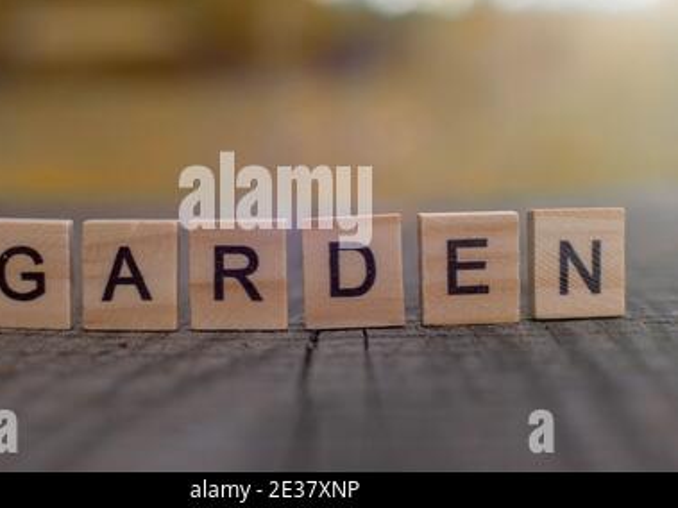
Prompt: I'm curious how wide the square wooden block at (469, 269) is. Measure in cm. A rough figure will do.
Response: Somewhere near 2 centimetres.

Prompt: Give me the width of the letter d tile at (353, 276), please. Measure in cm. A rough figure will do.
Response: Something like 2 centimetres.

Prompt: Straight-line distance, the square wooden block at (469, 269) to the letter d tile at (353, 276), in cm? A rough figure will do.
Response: Roughly 2 centimetres in a straight line.

